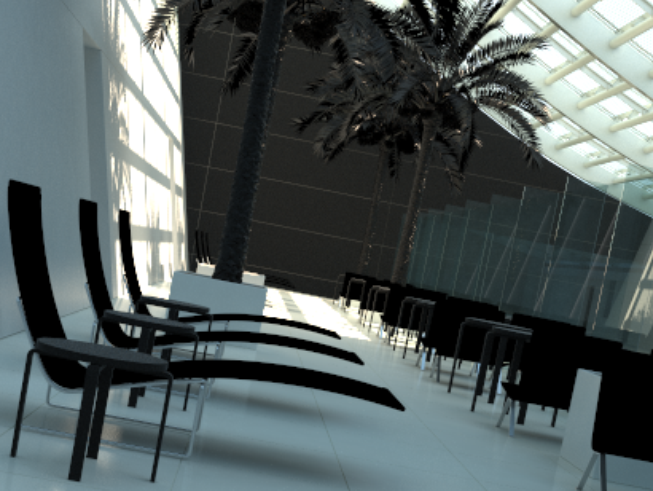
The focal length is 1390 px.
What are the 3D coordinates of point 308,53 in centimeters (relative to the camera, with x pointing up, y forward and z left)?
(529, 3980, 51)

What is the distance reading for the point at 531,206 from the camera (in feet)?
66.8

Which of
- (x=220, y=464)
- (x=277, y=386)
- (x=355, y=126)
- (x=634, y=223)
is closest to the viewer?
(x=220, y=464)

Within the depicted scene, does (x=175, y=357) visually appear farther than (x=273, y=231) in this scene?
No

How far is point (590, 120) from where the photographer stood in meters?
33.5

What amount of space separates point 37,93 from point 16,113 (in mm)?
1246

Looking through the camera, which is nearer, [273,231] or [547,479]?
[547,479]

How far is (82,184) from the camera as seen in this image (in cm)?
1609

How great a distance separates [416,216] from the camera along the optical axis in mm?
28452

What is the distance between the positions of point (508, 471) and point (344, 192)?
103ft

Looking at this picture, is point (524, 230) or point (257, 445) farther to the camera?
point (524, 230)

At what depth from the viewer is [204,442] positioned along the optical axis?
7.28 meters

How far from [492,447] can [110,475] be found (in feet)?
14.5

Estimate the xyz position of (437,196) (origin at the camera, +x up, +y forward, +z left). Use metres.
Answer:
(1.33, 39.98, -3.15)

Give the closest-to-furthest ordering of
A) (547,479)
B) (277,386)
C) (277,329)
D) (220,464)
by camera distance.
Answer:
1. (220,464)
2. (547,479)
3. (277,386)
4. (277,329)

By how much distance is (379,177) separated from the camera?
36.7m

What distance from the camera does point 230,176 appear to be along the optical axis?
3967 cm

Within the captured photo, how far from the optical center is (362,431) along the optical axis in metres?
9.14

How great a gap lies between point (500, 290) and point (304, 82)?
17760 mm

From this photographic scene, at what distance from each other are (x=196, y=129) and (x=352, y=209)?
491 cm

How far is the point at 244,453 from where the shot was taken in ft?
23.5

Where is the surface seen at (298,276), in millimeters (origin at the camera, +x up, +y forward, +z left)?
(-915, 39794, 797)

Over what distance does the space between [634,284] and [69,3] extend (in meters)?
6.88
